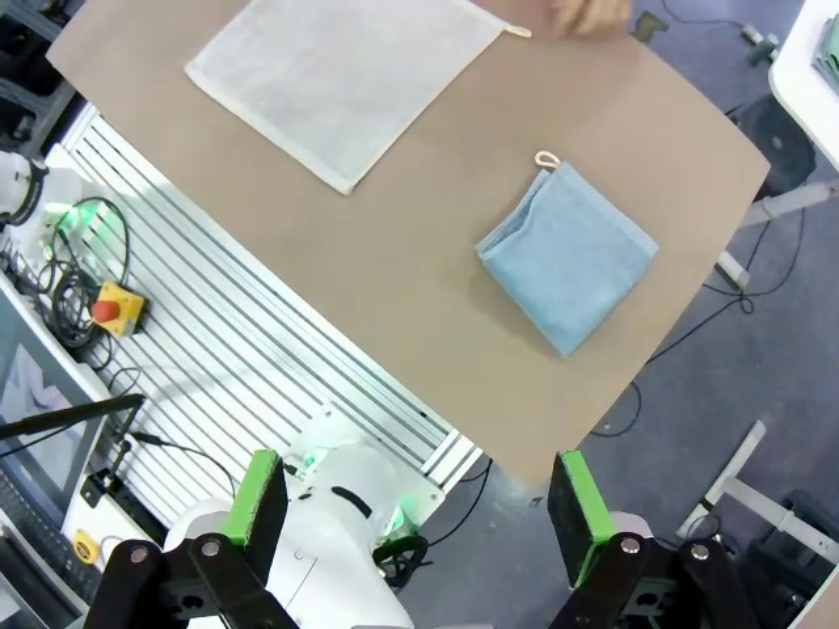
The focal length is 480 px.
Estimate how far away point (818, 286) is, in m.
1.368
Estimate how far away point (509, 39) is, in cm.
56.9
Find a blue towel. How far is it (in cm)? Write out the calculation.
Position in the image: (566, 254)
Endpoints: (511, 212), (615, 304)
Apparent size = √((615 - 511)² + (304 - 212)²) = 139 px
True size ≈ 16.9 cm
Distance = focal length · true size / apparent size = 480 · 16.9 / 139 = 58.4 cm
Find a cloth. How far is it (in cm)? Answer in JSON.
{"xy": [331, 77], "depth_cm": 58.4}
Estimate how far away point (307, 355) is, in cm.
73.0
